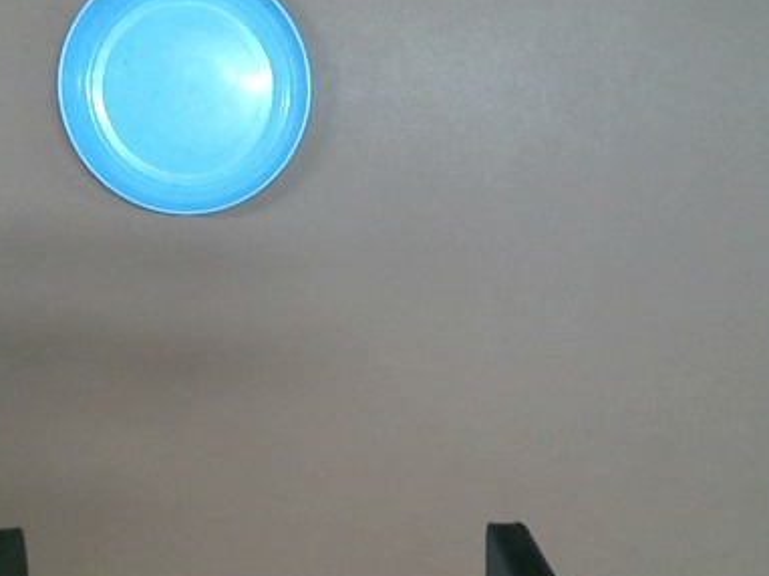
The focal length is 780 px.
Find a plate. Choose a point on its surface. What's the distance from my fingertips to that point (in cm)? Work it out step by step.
Where the fingertips would meet: at (257, 538), depth ≈ 16.4 cm
Plate: at (186, 89), depth ≈ 62.2 cm
Forward = object depth - fingertip depth = 62.2 - 16.4 = 45.8 cm
Right of the fingertips ≈ -8.7 cm
Down from the fingertips ≈ -19.2 cm
Distance = sqrt(forward^2 + right^2 + down^2) = sqrt(45.8^2 + (-8.7)^2 + (-19.2)^2) = 50.4 cm
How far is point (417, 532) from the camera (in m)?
0.693
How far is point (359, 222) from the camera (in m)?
0.649
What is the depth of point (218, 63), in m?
0.620
